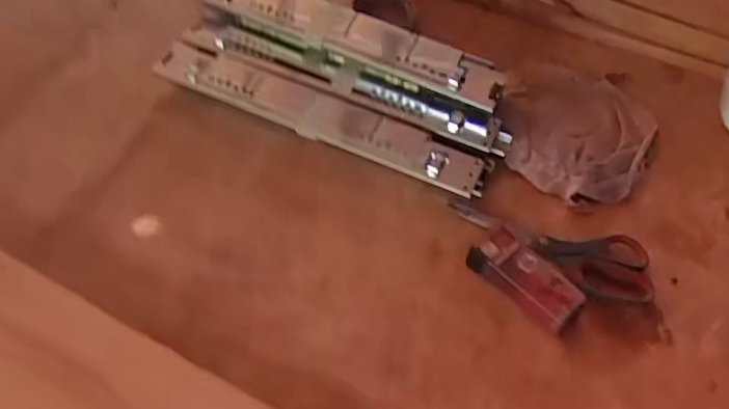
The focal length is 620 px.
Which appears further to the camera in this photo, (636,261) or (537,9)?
(537,9)

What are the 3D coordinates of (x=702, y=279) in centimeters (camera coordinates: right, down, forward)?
(32.4, 7.2, 59.2)

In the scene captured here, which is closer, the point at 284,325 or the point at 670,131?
the point at 284,325

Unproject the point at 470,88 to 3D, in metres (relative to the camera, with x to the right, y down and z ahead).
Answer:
(0.117, -0.127, 0.677)

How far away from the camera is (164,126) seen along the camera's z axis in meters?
0.658

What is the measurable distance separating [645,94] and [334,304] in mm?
431

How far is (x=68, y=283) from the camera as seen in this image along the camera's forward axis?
0.563 metres

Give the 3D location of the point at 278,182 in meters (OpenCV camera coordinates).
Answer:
(-0.088, -0.023, 0.633)

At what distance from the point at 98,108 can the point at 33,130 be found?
7.2 cm

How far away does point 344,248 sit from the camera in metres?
0.604

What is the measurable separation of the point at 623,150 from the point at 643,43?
0.187 m

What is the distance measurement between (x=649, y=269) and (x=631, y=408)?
13.4cm

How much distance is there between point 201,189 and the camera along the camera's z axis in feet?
2.057

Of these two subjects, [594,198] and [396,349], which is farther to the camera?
[594,198]

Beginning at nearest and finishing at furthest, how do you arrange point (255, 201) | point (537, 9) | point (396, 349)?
1. point (396, 349)
2. point (255, 201)
3. point (537, 9)

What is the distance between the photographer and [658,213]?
2.105 feet

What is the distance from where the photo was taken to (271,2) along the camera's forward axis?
27.97 inches

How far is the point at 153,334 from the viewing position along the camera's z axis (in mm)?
534

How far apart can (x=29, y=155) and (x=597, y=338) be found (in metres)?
0.604

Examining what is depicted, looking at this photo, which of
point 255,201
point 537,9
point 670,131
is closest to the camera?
point 255,201

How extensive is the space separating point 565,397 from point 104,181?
1.595 feet

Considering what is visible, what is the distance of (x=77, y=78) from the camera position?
0.708 metres

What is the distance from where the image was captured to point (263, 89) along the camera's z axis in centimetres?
68.6
